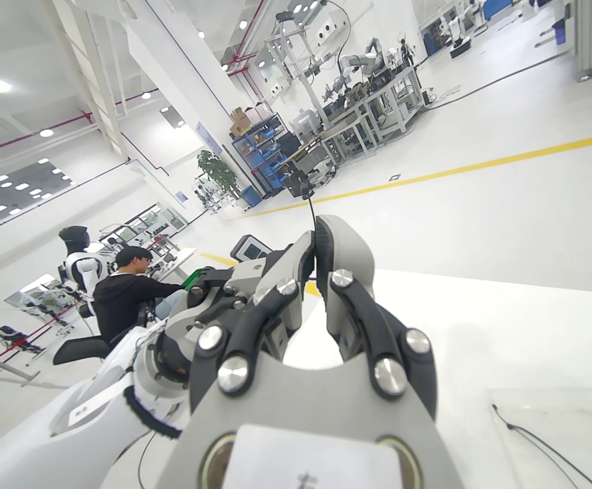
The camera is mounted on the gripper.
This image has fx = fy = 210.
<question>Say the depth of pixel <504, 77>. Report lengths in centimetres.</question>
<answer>~293cm</answer>
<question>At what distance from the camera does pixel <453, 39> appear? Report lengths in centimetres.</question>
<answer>~494cm</answer>
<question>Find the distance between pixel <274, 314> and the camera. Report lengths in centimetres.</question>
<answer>~8cm</answer>
